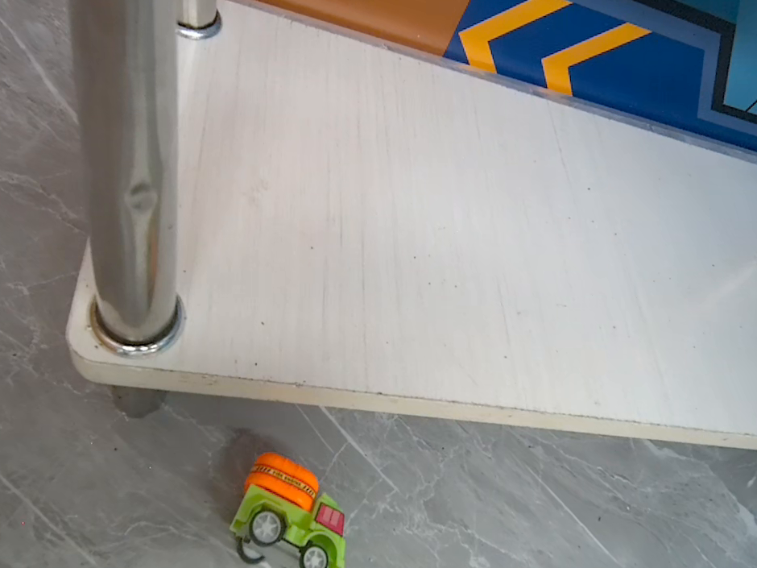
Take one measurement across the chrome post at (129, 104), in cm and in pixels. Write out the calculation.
True size ≈ 2.1 cm
Edges: (78, 109), (177, 101)
Size in the image = √((177 − 78)² + (109 − 101)²) = 99 px
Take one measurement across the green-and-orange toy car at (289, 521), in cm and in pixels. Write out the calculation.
True size ≈ 4.4 cm
Edges: (243, 498), (344, 550)
Size in the image = √((344 − 243)² + (550 − 498)²) = 114 px
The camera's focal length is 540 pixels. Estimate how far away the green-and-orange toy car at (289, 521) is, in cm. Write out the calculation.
Distance = focal length × true size ÷ size in the image = 540 × 4.4 ÷ 114 = 20.8 cm
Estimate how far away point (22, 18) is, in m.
0.317
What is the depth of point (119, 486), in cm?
22.5
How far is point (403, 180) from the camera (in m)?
0.265
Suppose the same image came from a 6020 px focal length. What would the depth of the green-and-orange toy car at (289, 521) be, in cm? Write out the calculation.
Distance = focal length × true size ÷ size in the image = 6020 × 4.4 ÷ 114 = 232.4 cm
